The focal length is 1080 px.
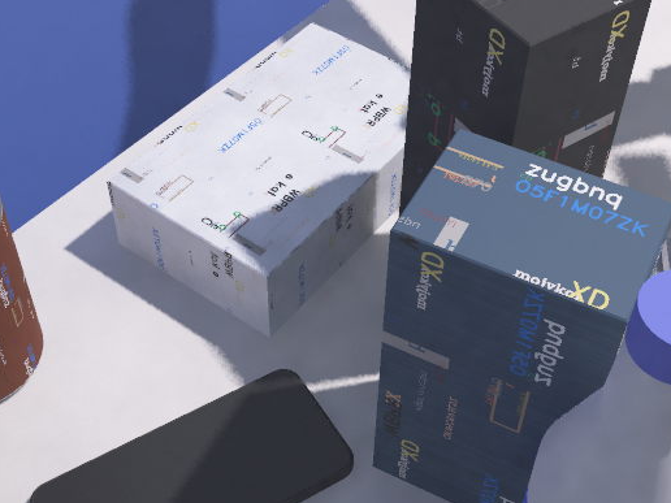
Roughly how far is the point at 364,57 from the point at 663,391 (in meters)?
0.39

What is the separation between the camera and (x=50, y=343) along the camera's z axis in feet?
1.91

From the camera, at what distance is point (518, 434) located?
0.45m

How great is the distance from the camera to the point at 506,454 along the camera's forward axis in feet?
1.54

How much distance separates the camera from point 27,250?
0.62 metres

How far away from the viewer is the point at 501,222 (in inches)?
15.98

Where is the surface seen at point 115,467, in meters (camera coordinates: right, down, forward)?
(-0.106, 0.104, 0.523)

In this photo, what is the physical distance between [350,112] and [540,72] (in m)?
0.21

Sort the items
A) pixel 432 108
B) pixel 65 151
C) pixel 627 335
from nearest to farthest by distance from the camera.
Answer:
pixel 627 335 → pixel 432 108 → pixel 65 151

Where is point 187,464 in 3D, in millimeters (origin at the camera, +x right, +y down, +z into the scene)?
(-71, 103, 524)

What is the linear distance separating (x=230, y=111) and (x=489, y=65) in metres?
0.22

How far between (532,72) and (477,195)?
0.06 meters

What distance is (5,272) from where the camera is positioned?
509 millimetres

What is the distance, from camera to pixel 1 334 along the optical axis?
524 millimetres

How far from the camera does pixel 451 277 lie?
0.41 m

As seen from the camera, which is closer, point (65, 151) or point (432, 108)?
point (432, 108)

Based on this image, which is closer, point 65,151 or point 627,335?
point 627,335
